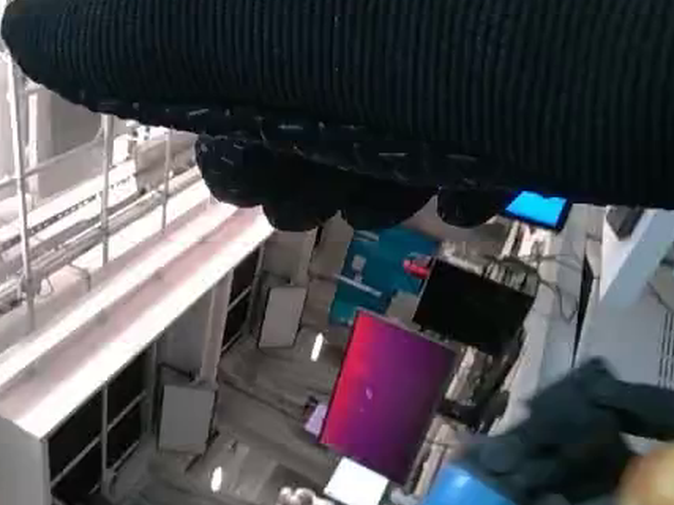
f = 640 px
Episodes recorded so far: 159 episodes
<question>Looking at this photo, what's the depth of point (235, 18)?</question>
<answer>10.3 cm.</answer>
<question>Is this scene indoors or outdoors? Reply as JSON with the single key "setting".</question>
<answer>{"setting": "indoors"}</answer>
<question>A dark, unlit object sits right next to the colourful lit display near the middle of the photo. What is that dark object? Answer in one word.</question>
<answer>Monitor</answer>
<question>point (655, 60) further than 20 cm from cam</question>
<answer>No.</answer>
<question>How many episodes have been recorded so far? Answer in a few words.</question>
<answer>159 episodes</answer>
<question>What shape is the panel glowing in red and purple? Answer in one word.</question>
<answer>Rectangle</answer>
